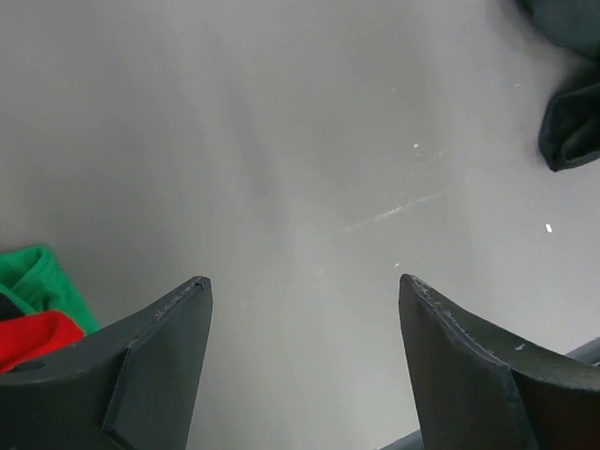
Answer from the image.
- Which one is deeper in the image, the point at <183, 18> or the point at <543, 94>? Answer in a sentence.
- The farther one is the point at <543, 94>.
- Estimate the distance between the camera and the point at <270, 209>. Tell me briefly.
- Depth: 31.1 cm.
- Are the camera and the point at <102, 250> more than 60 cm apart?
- No.
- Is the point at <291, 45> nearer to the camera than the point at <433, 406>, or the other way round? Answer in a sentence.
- The point at <433, 406> is closest.
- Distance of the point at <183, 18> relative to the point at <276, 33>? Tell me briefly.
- Straight line: 6.3 cm.
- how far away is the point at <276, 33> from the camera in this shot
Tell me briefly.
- 29.9 cm or so.
